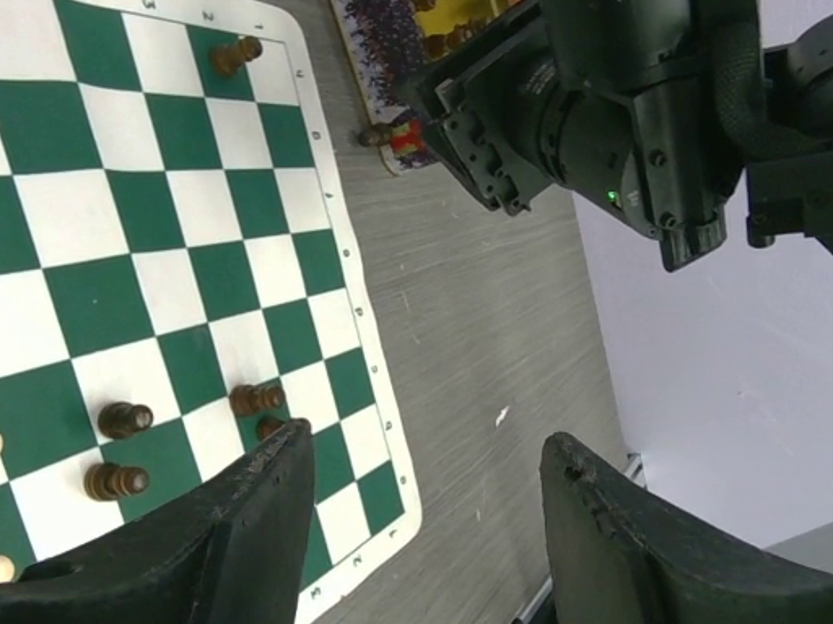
How far forward, along the gripper's axis, is the board near (117, 181) from the tips of the jaws in centimetres? Leave out the unit.
17.4
If the hand keeps moving straight where it points, how far until the fingertips are level with the dark brown pawn near (113, 481) in centimetres? Leave out the unit.
5.5
For alignment with the board near (117, 181), is a left correction of the hand required? (yes/no)
Yes
What left-right shift would put the TCP in line with the dark brown pawn near (113, 481) in centimetres? Leave out the unit. Count right as positive.
-12.4
